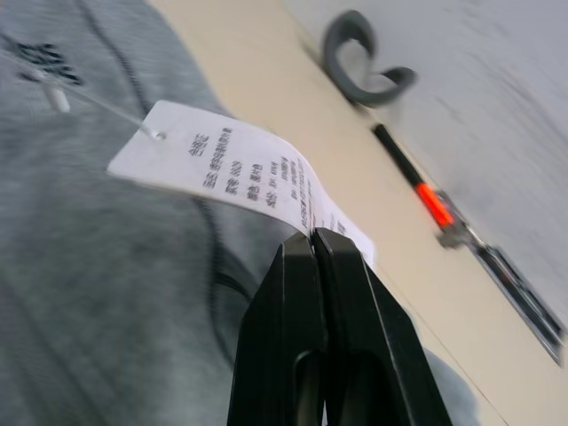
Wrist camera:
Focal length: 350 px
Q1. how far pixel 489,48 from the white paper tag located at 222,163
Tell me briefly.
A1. Between pixel 489,48 and the white paper tag located at 222,163, the distance is 0.605 meters.

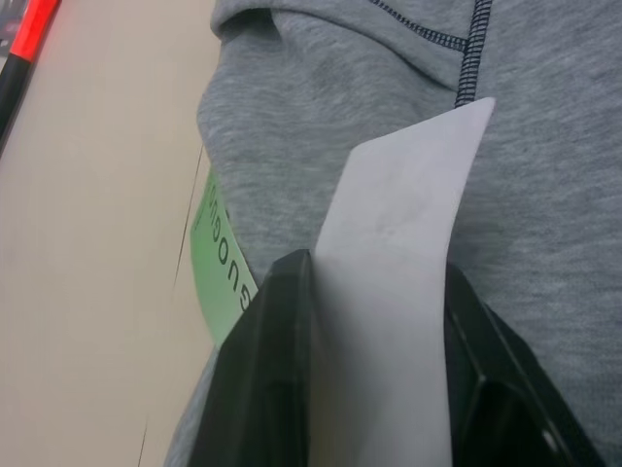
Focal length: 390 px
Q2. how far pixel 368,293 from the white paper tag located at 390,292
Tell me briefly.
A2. Between pixel 368,293 and the white paper tag located at 390,292, the distance is 0.005 meters.

